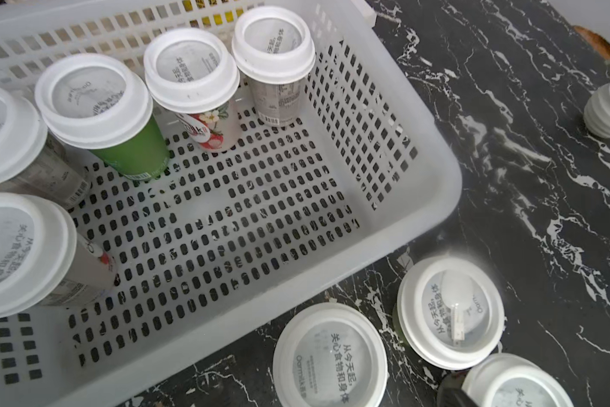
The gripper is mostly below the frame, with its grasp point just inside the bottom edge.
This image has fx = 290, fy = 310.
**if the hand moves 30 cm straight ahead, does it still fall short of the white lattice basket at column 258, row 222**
no

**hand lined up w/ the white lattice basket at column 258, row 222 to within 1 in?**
no

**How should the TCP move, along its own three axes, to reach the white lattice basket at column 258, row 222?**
Move 7.6 cm left, 2.0 cm down and 18.8 cm forward.

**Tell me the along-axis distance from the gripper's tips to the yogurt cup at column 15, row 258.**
8.3 cm.

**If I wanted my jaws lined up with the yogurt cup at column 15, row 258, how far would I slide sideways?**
Looks like 18.9 cm left.

